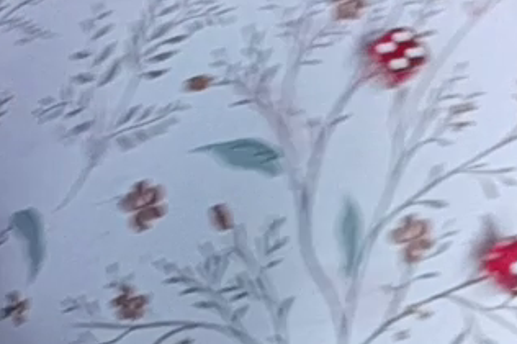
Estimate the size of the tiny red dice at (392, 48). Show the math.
Physical size ≈ 1.8 cm
Opposite edges: (381, 34), (412, 72)
Apparent size = √((412 - 381)² + (72 - 34)²) = 49 px
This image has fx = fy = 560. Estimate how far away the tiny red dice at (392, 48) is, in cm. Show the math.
Depth = focal length × physical size / apparent size = 560 × 1.8 / 49 = 20.6 cm
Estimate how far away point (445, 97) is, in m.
0.194
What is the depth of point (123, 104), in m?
0.197
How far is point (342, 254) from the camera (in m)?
0.191
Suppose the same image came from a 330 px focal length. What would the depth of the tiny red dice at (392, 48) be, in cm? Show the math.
Depth = focal length × physical size / apparent size = 330 × 1.8 / 49 = 12.1 cm
